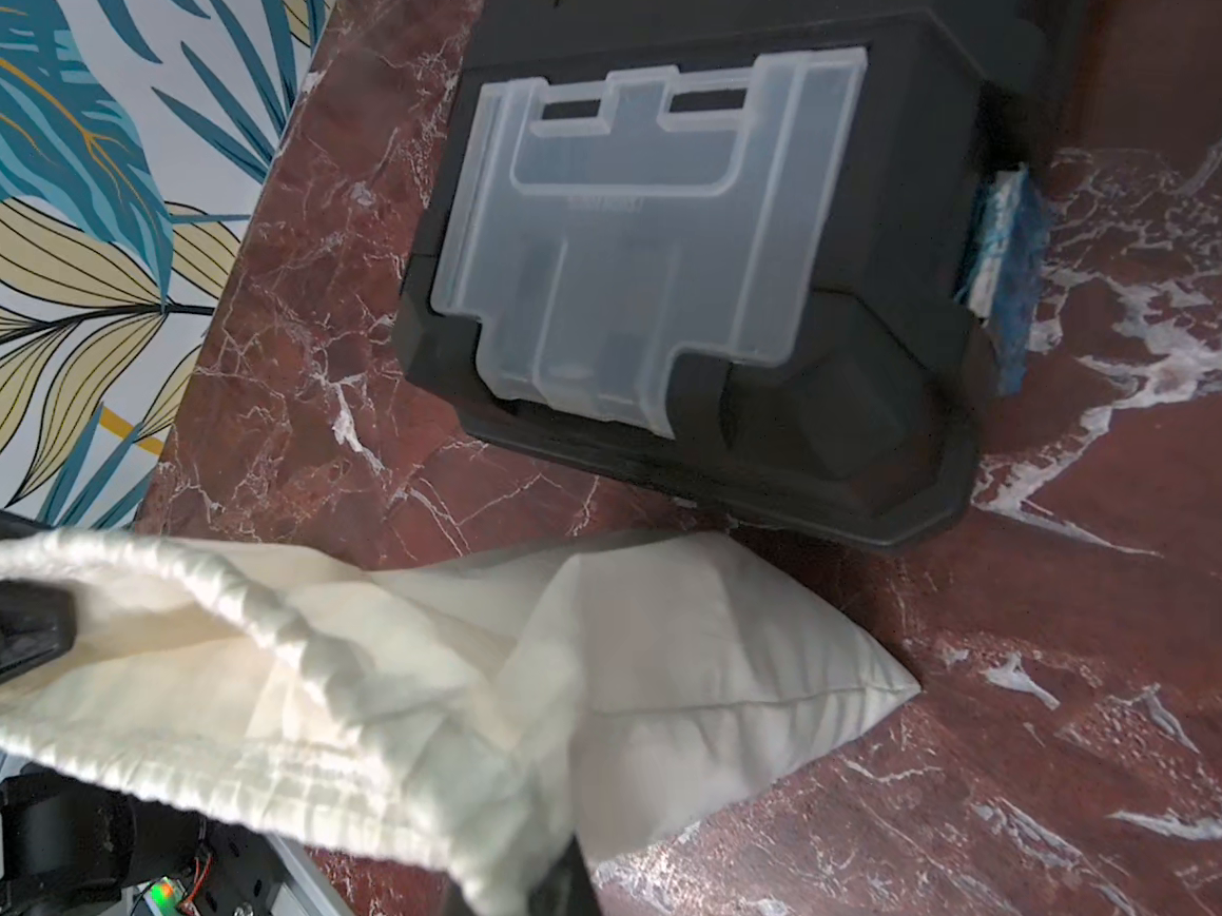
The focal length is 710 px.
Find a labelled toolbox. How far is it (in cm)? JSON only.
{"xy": [767, 67], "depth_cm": 19.9}
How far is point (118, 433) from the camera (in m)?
0.72
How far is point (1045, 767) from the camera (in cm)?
28.1
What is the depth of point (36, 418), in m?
0.66
